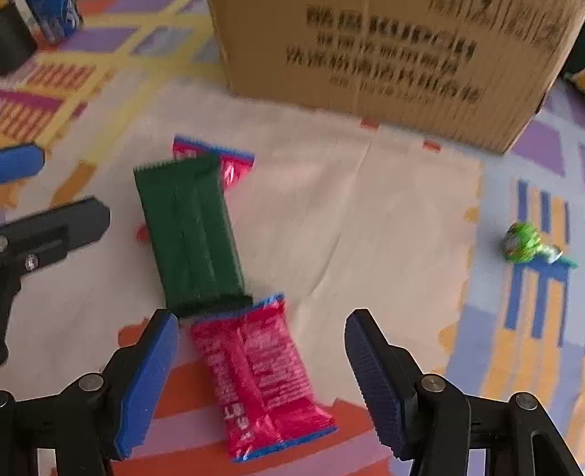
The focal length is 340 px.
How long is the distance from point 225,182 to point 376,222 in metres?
0.096

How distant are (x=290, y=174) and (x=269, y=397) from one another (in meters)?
0.140

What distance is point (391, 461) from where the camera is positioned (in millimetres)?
150

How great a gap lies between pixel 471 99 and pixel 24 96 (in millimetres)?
462

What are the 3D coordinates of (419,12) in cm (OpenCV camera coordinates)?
(7.2, -12.0, 14.8)

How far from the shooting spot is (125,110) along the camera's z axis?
26.5 centimetres

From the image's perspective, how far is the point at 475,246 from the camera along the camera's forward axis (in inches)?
7.88

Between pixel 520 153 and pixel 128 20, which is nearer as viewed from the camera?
pixel 520 153

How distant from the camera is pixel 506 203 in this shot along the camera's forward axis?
0.213m

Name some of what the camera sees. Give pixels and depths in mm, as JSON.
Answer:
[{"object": "small green candy", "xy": [522, 241], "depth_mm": 177}, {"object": "dark green packet", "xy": [193, 235], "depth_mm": 179}]

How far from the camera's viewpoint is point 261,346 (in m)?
0.165

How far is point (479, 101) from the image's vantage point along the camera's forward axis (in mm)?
190

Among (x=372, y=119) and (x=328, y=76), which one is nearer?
(x=328, y=76)

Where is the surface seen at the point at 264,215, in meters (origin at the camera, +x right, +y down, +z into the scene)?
(-0.018, -0.014, 0.214)

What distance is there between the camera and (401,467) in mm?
148

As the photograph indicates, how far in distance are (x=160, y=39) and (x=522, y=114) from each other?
0.357 meters

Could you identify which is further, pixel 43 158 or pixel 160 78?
pixel 160 78

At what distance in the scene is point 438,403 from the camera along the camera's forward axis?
68mm
